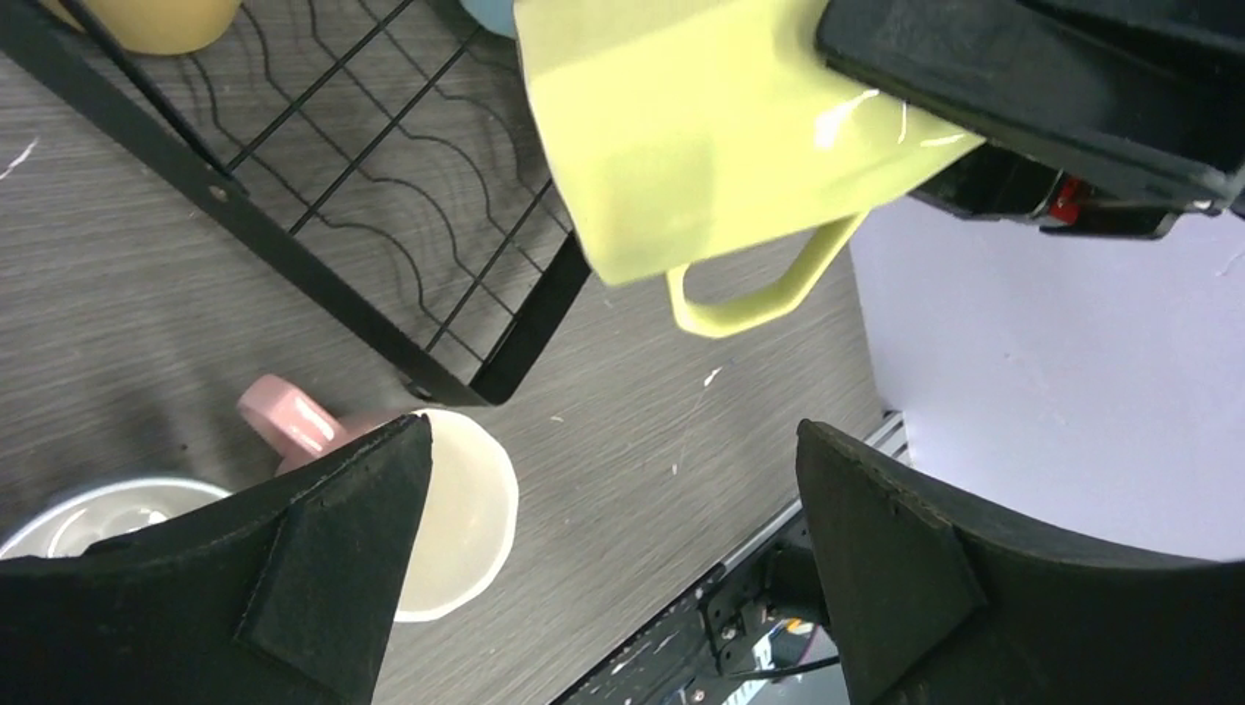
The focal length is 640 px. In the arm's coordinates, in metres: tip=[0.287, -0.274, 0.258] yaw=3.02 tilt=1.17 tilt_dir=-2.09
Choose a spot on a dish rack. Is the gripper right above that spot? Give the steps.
Dish rack: pixel (339, 131)
Going straight down, the gripper lands at: (296, 438)
Error right in the image ≈ 0.002 m
Error up in the image ≈ 0.157 m
Image right, in the arm's axes = (cos(yaw), sin(yaw)) = (cos(3.02), sin(3.02)) = (-0.993, 0.121)
Image up, in the arm's axes = (-sin(yaw), cos(yaw)) = (-0.121, -0.993)
Move = error right × image right + error up × image up = 0.002 × (-0.993, 0.121) + 0.157 × (-0.121, -0.993) = (-0.021, -0.156) m
Target = tip + move = (0.287, -0.274) + (-0.021, -0.156) = (0.266, -0.430) m
Length of the move = √((-0.021)² + (-0.156)²) = 0.157 m
Lined up (within 0.02 m)? 0.157 ≥ 0.02, so no
